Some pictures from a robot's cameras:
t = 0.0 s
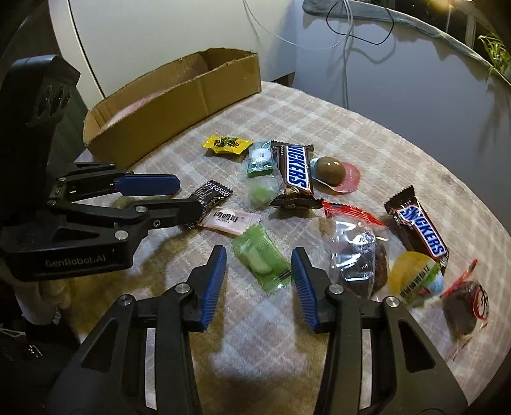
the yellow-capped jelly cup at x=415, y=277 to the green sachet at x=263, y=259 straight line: 0.11 metres
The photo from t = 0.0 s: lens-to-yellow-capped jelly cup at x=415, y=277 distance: 0.09 metres
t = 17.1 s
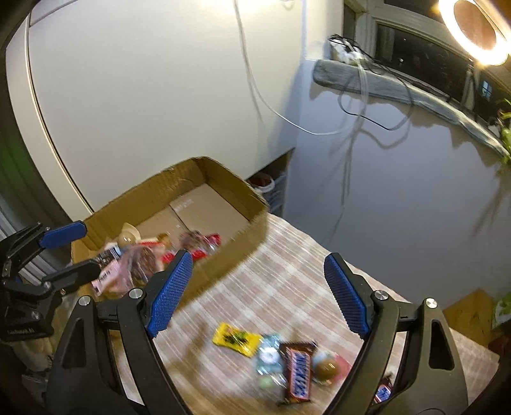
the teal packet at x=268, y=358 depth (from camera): 0.16 metres
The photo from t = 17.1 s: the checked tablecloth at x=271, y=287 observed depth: 0.22 metres
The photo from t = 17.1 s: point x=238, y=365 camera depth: 0.15 metres
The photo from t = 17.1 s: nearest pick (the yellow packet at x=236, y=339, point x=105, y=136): The yellow packet at x=236, y=339
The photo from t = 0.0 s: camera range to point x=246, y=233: 0.14 metres
